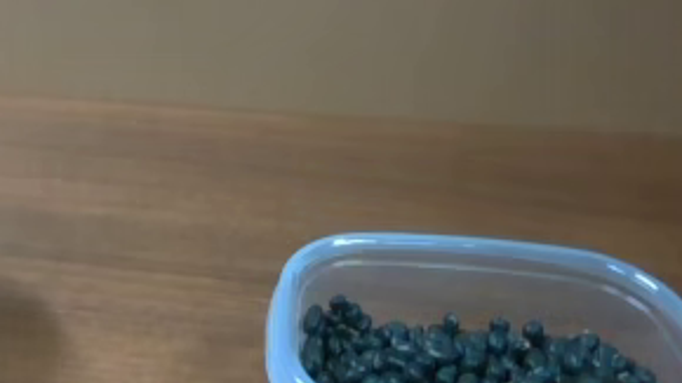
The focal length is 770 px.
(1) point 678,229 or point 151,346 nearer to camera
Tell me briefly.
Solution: Point 151,346, by the look of it.
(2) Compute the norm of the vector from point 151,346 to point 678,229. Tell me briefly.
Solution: Close to 34.2 cm.
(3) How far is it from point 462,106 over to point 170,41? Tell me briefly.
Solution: Just about 23.9 cm.
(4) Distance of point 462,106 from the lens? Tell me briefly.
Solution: About 63.2 cm from the camera.
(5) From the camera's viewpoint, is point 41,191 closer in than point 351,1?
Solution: yes
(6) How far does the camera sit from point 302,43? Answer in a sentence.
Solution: Point 302,43 sits about 60.1 cm away.
